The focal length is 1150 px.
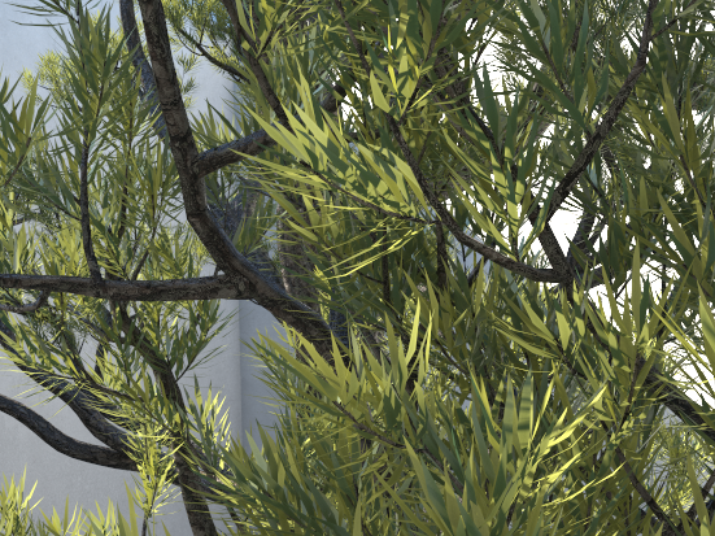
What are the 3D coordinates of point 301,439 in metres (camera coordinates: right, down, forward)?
(-0.03, 0.08, 0.56)

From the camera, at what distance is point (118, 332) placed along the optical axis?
0.59m

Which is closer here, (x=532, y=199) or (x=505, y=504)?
(x=505, y=504)

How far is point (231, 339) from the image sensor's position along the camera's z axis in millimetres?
6144

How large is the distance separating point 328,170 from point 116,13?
207 inches

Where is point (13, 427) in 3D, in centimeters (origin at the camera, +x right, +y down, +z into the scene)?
(-144, 67, 494)

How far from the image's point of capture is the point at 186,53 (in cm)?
594

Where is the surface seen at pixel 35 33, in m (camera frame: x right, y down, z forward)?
(-1.39, -1.02, 5.14)

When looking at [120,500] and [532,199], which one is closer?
[532,199]

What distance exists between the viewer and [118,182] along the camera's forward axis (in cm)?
59

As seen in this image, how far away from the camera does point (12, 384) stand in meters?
4.94

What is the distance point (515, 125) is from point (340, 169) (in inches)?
1.9

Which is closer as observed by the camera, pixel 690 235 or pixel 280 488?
pixel 280 488

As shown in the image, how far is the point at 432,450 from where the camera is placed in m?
0.31

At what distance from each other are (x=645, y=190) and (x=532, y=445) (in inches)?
3.7

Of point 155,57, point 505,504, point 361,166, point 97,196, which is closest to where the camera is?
point 505,504

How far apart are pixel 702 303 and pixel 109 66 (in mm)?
286

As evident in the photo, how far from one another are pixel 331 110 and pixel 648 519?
0.17m

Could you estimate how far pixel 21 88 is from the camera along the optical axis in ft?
16.6

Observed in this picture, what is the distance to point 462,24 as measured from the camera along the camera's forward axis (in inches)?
9.4

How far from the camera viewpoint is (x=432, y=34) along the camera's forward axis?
269 mm

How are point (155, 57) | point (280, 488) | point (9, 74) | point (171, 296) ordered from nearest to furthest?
1. point (280, 488)
2. point (155, 57)
3. point (171, 296)
4. point (9, 74)

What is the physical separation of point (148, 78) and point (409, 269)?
185 cm
